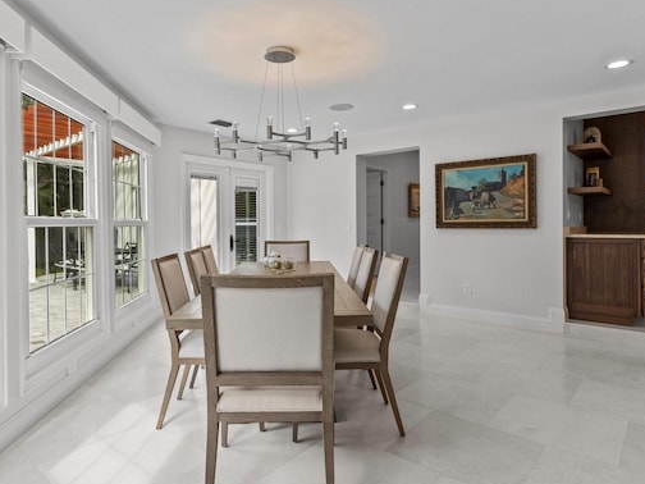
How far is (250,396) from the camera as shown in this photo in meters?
1.75

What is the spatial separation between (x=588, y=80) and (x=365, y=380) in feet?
10.4

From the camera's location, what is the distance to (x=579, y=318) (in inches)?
180

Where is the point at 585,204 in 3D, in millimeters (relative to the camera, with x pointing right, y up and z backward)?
(3328, 491, -5563)

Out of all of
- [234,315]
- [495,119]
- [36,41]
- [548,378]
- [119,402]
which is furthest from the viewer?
[495,119]

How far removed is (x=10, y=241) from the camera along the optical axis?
2.15 metres

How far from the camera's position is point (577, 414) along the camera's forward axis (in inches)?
105

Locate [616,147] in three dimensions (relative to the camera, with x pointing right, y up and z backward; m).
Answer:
(3.56, 1.16, -5.33)

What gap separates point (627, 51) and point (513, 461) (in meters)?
2.90

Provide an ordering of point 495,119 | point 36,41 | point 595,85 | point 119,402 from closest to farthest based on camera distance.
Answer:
point 36,41 → point 119,402 → point 595,85 → point 495,119

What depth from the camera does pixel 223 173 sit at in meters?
5.74

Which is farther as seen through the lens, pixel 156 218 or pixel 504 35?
pixel 156 218

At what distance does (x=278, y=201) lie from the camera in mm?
6468

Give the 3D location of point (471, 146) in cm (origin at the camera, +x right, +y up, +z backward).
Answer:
(171, 111, -494)

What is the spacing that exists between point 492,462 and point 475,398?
0.75 metres

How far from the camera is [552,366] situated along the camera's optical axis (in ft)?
11.5

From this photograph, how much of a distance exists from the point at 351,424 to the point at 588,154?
4551 millimetres

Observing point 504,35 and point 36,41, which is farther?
point 504,35

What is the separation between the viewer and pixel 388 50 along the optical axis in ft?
9.73

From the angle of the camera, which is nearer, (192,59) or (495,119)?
(192,59)

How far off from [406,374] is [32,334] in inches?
102

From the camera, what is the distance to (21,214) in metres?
2.25

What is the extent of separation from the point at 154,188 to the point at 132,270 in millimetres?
1011
